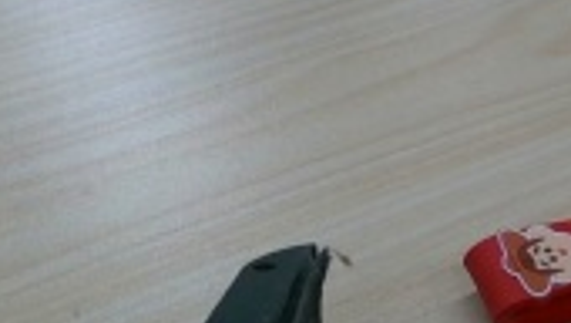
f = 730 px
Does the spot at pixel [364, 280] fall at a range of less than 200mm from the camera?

yes

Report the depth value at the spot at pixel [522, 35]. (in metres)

0.213m

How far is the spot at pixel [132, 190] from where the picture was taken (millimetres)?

183mm

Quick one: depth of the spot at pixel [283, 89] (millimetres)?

206mm

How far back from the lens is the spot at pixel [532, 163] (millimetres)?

170mm

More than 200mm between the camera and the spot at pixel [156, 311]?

no

